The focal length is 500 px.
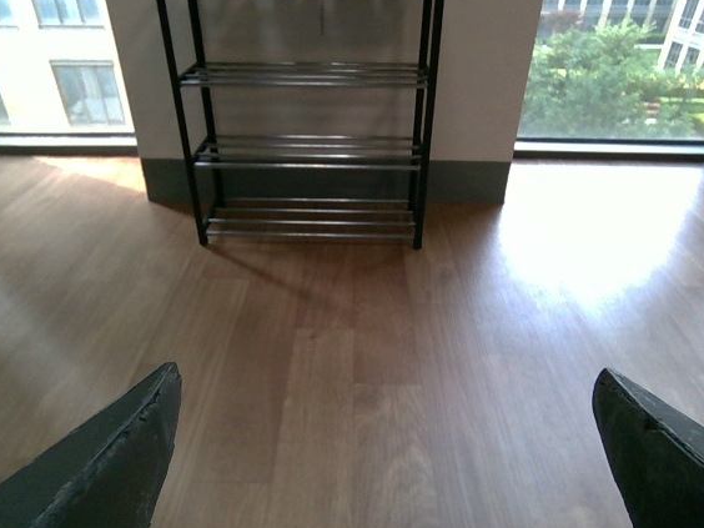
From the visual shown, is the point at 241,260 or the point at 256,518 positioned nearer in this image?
the point at 256,518

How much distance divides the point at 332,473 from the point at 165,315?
44.9 centimetres

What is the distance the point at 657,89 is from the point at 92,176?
1.678 metres

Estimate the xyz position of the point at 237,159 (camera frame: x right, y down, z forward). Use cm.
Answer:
(-28.3, -26.0, 123.3)

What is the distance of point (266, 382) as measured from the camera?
77.5 centimetres

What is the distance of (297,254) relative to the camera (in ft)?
3.614

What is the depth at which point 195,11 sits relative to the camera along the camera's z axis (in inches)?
41.39

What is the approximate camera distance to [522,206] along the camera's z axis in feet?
4.305

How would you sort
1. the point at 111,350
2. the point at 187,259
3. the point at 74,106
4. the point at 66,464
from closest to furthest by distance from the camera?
the point at 66,464
the point at 111,350
the point at 187,259
the point at 74,106

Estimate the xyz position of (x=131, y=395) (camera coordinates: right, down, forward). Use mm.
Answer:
(-37, 22, 82)

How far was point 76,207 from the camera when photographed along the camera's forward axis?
127.1 cm

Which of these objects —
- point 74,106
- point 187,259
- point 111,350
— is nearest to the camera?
point 111,350

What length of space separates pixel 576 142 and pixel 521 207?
1.418 ft

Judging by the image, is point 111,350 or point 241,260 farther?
point 241,260

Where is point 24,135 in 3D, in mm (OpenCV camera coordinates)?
(-1029, -404, 1542)

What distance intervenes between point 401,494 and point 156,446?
1.979 feet

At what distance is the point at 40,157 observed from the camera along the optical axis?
154.0cm

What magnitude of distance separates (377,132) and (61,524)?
1206 mm

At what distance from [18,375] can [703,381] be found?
3.555ft

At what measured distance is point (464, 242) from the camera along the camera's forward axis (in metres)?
1.156

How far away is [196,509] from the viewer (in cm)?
60.3

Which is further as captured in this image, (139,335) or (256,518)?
(139,335)

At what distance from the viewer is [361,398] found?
750mm
